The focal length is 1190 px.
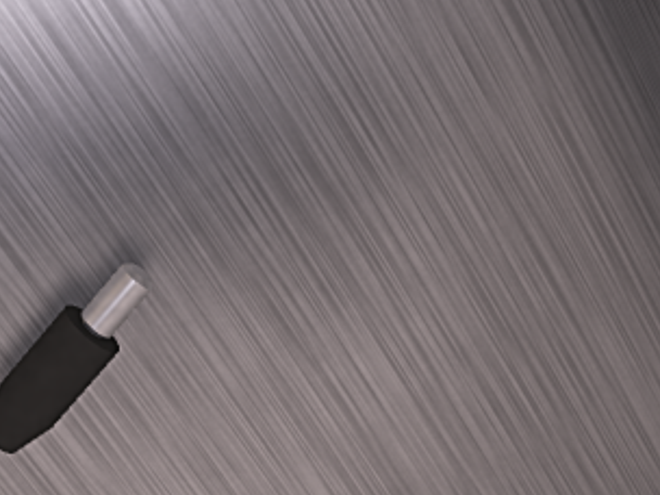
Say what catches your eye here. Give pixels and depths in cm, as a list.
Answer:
- plug (64, 363): 16.4 cm
- tray (322, 404): 18.3 cm

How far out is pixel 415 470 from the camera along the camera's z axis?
18.9cm

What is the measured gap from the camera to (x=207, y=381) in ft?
0.586

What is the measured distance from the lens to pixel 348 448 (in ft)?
0.609

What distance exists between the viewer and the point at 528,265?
0.181 metres

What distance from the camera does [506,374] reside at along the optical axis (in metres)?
0.186

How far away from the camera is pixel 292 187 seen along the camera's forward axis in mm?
172

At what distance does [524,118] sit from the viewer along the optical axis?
0.572 feet

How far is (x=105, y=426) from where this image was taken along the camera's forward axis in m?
0.178
